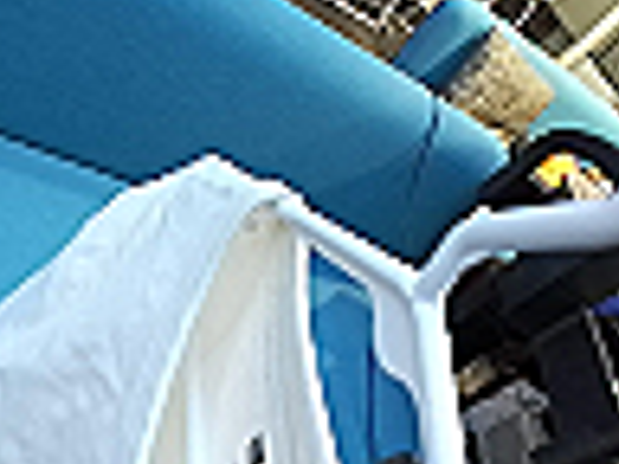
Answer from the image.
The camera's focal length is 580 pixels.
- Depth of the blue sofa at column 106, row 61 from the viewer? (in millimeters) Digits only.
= 756
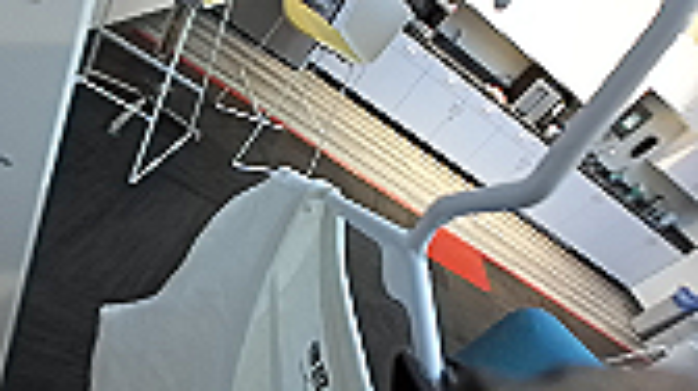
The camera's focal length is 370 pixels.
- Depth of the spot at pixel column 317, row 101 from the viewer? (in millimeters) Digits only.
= 3310
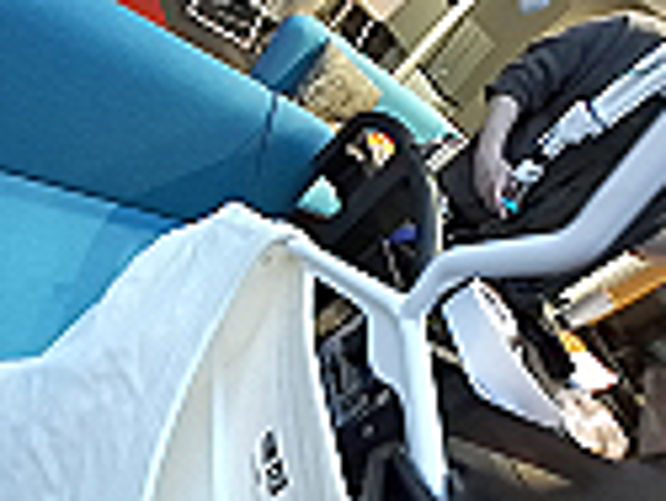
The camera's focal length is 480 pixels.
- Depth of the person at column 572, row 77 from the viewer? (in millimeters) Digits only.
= 1148
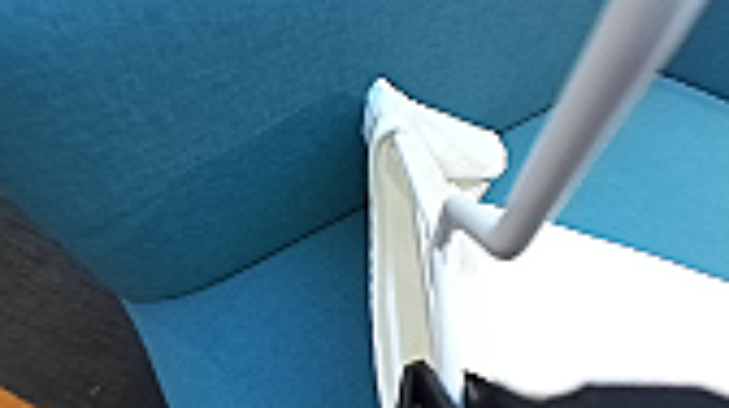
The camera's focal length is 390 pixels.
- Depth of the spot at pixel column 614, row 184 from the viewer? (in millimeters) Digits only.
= 567
